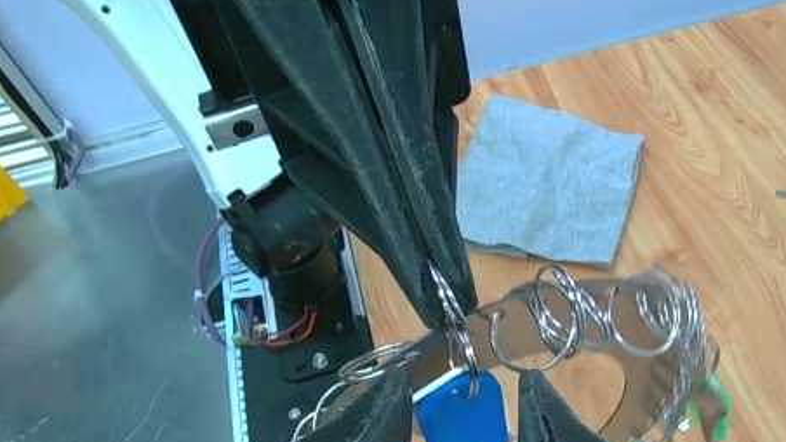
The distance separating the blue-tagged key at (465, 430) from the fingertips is 22 millimeters.
